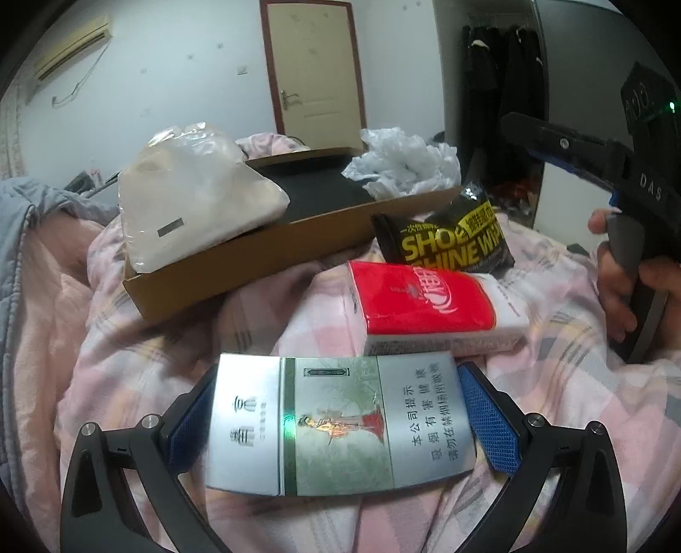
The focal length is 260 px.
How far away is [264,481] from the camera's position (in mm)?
62

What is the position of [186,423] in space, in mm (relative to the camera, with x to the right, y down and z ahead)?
(-50, 44, 65)

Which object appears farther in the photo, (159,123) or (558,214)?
(159,123)

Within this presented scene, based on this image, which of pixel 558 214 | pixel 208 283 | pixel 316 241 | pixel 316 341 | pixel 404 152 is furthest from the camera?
pixel 558 214

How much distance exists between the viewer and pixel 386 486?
65 millimetres

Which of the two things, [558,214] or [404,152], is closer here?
[404,152]

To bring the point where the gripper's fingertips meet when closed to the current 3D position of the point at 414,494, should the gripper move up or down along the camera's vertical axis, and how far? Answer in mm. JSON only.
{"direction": "down", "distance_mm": 41}

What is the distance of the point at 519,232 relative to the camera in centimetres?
22.7

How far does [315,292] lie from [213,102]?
219.4cm

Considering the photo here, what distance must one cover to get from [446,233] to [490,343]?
2.99 inches

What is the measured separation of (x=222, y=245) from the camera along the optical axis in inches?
5.41

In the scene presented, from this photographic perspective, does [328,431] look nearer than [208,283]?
Yes

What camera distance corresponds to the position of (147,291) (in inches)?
4.78

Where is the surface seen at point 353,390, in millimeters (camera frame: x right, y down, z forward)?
(4, 36, 87)

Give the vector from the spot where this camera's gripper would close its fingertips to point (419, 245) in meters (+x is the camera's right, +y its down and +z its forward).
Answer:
(0.048, -0.061, 0.028)

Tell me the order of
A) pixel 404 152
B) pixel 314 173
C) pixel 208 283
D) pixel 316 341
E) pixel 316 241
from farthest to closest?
pixel 314 173 > pixel 404 152 > pixel 316 241 > pixel 208 283 > pixel 316 341

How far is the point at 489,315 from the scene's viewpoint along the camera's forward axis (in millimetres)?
108

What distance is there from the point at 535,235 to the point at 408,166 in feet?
0.507

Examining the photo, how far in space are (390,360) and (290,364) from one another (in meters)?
0.038

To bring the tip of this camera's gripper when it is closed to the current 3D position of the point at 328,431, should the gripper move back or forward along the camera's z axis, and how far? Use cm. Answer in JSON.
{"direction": "back", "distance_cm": 5.4}

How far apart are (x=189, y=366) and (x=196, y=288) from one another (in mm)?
54

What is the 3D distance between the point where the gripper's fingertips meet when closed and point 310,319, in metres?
0.025

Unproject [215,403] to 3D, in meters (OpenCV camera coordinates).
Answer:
(-0.044, 0.040, 0.077)

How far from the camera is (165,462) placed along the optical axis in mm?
46

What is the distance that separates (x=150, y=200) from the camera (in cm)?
9.9

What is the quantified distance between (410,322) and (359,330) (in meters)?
0.022

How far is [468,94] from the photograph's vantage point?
87.3 centimetres
